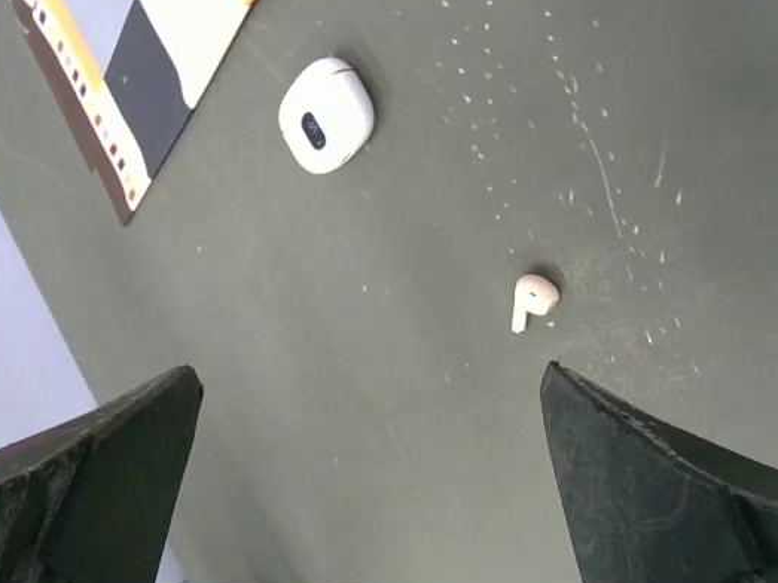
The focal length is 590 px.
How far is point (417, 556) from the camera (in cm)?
37.6
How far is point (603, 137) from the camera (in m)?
0.212
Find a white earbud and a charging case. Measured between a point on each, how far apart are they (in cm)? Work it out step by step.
White earbud: pixel (536, 295), depth ≈ 23.9 cm
Charging case: pixel (328, 115), depth ≈ 27.0 cm
Difference in the image plane ≈ 12.2 cm
Depth difference = 27.0 - 23.9 = 3.1 cm
Distance = √(difference in the image plane² + depth difference²) = √(12.2² + 3.1²) = 12.6 cm
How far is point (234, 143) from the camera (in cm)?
36.3
